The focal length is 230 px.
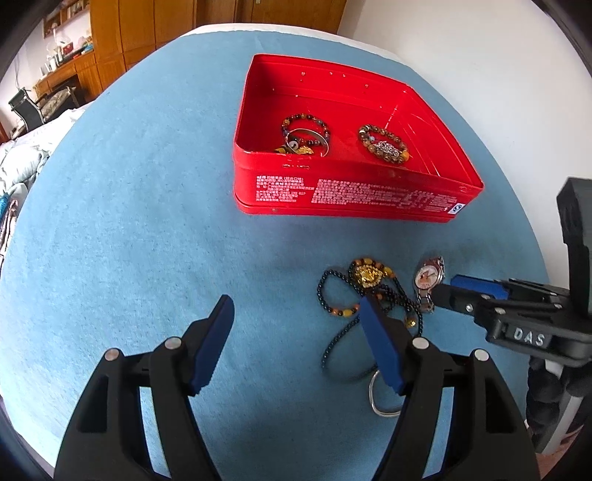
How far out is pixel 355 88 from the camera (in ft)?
0.928

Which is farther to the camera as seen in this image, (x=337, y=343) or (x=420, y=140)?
(x=420, y=140)

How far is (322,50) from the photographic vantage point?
0.473 meters

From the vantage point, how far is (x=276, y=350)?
14.2 cm

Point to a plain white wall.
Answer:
(462, 44)

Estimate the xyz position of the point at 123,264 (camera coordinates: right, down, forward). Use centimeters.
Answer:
(-14.1, 1.6, 14.6)

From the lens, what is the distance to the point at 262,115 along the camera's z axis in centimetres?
25.5

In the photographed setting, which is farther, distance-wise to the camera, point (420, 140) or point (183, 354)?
point (420, 140)

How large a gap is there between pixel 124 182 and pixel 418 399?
27.5 centimetres

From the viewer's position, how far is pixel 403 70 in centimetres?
59.7

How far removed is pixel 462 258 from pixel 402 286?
104 mm

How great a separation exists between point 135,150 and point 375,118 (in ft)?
1.121

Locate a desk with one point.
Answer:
(59,74)

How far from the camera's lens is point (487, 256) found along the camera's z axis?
0.731ft

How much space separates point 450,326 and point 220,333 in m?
0.199

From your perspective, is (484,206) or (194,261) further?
(484,206)

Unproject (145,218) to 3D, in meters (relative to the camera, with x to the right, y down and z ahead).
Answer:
(-0.134, -0.024, 0.168)

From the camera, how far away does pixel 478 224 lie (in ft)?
0.813

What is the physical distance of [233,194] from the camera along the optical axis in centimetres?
19.3
